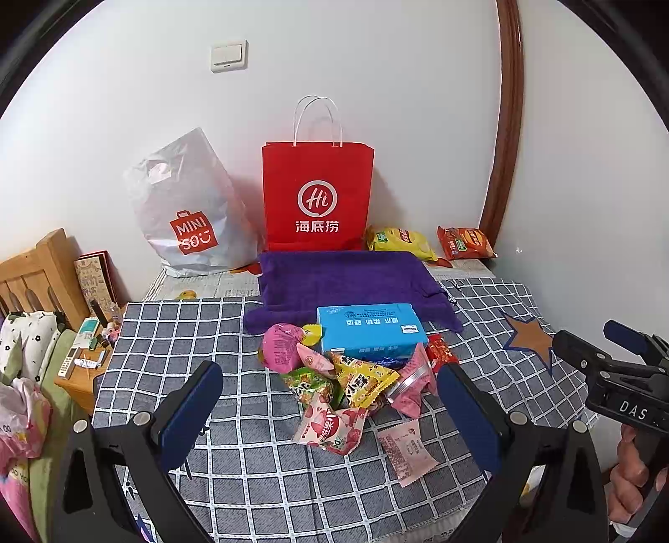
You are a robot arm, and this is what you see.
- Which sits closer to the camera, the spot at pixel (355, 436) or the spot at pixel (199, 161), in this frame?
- The spot at pixel (355, 436)
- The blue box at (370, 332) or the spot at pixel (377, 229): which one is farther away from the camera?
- The spot at pixel (377, 229)
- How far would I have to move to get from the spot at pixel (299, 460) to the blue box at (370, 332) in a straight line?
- 7.7 inches
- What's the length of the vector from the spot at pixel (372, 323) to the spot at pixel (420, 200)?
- 19.2 inches
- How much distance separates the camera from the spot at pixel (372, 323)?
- 14.4 inches
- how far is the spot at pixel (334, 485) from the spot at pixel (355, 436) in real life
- 2.6 inches
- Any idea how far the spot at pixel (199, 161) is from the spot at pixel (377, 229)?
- 18.8 inches
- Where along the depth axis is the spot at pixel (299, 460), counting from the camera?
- 9.8 inches
